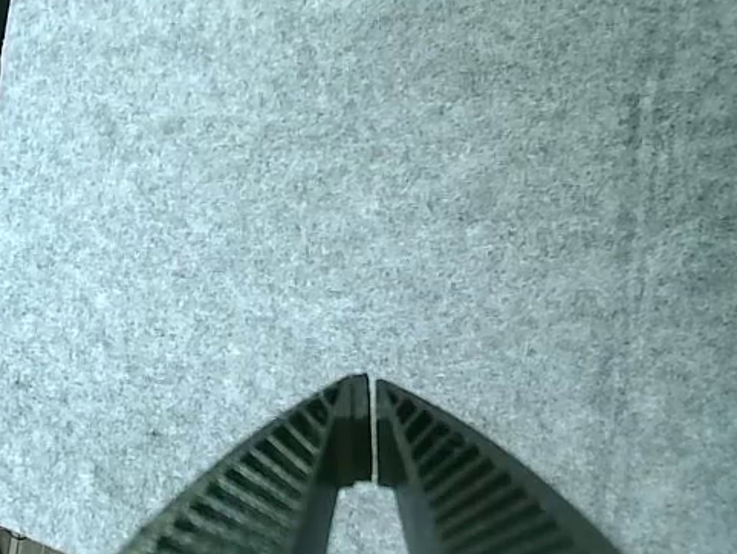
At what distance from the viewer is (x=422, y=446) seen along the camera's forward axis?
11.6 cm

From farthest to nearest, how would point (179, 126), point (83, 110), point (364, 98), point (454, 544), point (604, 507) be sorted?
1. point (83, 110)
2. point (179, 126)
3. point (364, 98)
4. point (604, 507)
5. point (454, 544)

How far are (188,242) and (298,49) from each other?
0.110 meters

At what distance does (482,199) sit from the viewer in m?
0.280

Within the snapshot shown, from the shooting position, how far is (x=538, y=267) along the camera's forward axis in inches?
10.52

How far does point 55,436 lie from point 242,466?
13.00 inches

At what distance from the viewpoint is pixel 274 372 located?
32.6cm

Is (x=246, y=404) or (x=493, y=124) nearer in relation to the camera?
(x=493, y=124)

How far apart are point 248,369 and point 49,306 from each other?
14.3 centimetres

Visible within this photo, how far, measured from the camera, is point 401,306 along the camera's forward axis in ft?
0.969

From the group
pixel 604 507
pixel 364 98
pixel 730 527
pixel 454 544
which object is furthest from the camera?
pixel 364 98

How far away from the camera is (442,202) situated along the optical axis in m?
0.289

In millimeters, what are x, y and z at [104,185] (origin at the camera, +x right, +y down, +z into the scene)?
(-144, -50, 387)

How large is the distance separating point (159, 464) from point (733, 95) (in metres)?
0.306

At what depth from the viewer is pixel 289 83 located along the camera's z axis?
13.01 inches

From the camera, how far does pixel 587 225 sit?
259 millimetres

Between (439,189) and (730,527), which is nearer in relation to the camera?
(730,527)

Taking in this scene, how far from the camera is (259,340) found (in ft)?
1.086

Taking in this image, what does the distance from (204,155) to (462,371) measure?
0.569 feet

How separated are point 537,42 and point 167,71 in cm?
19.8

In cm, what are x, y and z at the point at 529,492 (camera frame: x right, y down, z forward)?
(2.3, 3.1, 9.8)

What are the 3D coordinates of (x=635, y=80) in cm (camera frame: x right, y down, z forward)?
(10.0, -7.3, 25.3)

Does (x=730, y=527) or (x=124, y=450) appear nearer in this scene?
(x=730, y=527)
